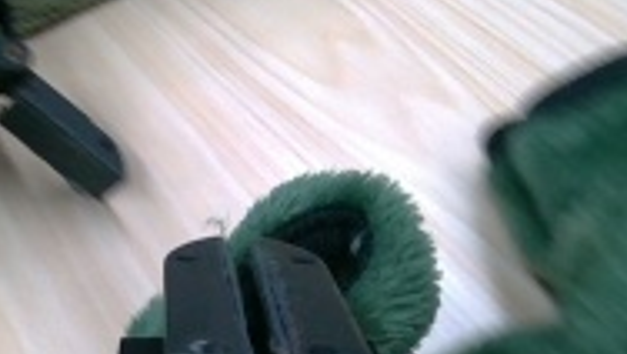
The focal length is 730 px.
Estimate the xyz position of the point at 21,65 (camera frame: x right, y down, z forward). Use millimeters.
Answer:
(-82, -32, 196)

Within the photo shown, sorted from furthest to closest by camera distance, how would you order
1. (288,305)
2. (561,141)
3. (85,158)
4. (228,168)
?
(228,168) → (85,158) → (561,141) → (288,305)

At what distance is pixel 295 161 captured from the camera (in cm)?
22.9

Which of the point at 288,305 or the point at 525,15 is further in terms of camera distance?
the point at 525,15

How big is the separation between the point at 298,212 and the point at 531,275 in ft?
0.33

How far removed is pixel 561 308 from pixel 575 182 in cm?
3.3

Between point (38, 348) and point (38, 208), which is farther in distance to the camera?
point (38, 208)

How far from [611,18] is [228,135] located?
0.13 meters

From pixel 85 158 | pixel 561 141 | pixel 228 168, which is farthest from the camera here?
pixel 228 168

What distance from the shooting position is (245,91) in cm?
25.0

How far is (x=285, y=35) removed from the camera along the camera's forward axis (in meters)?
0.27

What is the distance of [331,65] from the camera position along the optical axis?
25.6 cm

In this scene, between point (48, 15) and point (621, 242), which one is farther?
point (48, 15)

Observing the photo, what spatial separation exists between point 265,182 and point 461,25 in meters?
0.09

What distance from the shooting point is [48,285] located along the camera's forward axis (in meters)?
0.20

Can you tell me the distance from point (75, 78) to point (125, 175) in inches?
2.76

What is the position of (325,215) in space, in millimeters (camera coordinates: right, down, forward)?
(2, 6, 123)

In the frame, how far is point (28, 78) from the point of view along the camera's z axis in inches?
7.86

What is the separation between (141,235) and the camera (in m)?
0.21

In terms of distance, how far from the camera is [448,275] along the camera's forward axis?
203 mm

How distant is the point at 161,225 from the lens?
8.49 inches

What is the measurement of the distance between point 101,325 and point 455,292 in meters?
0.10

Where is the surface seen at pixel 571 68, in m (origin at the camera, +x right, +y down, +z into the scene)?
(0.078, -0.033, 0.250)
